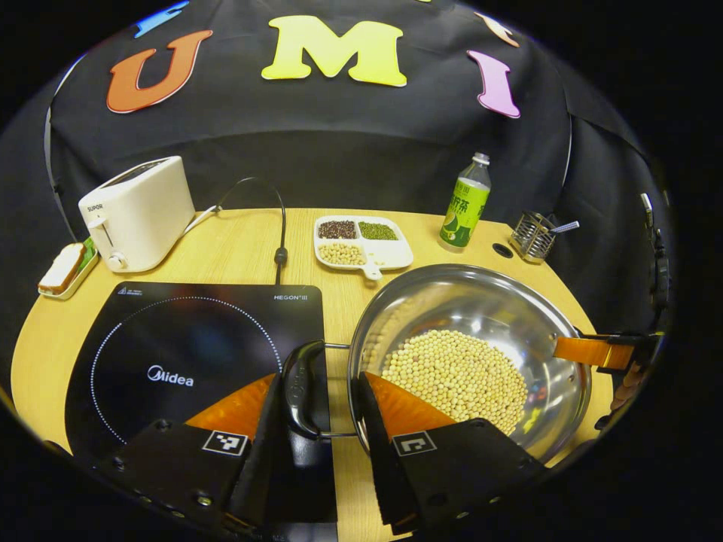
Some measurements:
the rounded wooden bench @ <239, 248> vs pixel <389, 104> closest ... rounded wooden bench @ <239, 248>
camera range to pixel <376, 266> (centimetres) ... 32
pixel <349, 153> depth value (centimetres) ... 50
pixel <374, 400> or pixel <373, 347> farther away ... pixel <373, 347>
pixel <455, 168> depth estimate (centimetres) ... 57
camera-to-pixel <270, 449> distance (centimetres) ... 7
